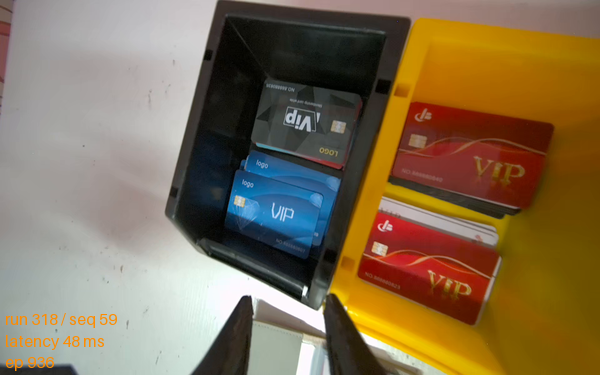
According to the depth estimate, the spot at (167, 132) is twenty-five centimetres from the camera.
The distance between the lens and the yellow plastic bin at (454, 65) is eleven centimetres.
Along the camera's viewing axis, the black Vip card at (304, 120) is eighteen centimetres out.
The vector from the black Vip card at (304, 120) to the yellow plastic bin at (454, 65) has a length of ten centimetres.
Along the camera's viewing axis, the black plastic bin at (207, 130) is fifteen centimetres out.
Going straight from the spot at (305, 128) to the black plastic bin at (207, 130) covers eight centimetres.
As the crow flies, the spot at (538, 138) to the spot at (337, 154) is thirteen centimetres.
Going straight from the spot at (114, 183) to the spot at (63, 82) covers seventeen centimetres.
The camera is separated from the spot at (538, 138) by fourteen centimetres.
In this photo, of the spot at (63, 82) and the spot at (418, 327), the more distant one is the spot at (63, 82).
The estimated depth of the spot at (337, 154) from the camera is seventeen centimetres.
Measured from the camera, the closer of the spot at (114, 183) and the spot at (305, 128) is the spot at (305, 128).
